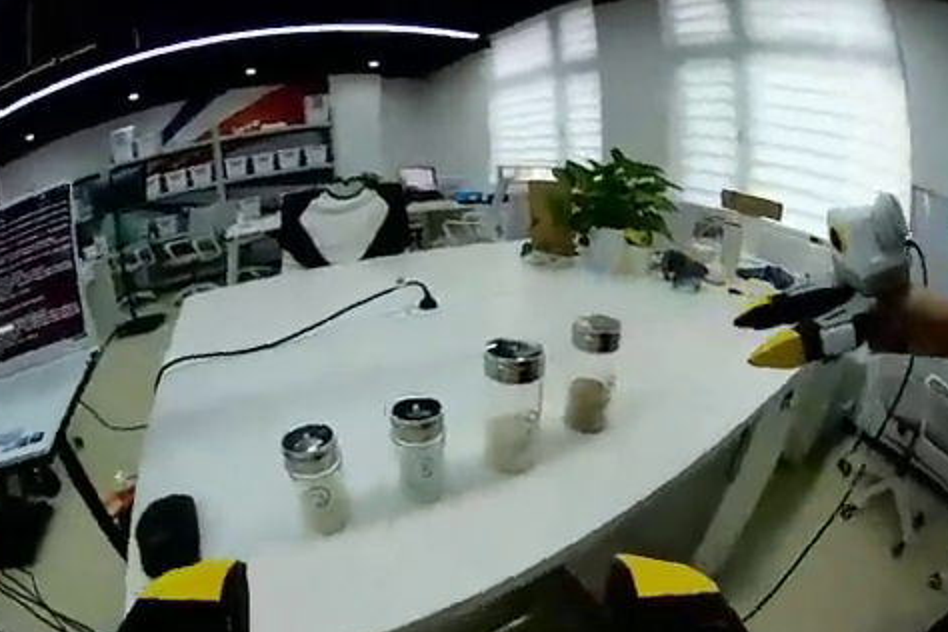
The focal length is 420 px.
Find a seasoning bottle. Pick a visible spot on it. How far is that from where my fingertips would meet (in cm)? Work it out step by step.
Where the fingertips would meet: pixel (423, 542), depth ≈ 12.4 cm
Seasoning bottle: pixel (513, 363), depth ≈ 34.8 cm
Ahead = object depth − fingertip depth = 34.8 − 12.4 = 22.4 cm
Right of the fingertips ≈ 7.0 cm
Down from the fingertips ≈ -6.5 cm
Straight-line distance = √(ahead² + right² + down²) = √(22.4² + 7.0² + (-6.5)²) = 24.4 cm
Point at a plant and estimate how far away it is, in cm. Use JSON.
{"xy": [621, 195], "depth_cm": 101.5}
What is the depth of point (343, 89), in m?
4.354
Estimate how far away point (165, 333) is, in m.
3.095
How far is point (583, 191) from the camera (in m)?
1.089
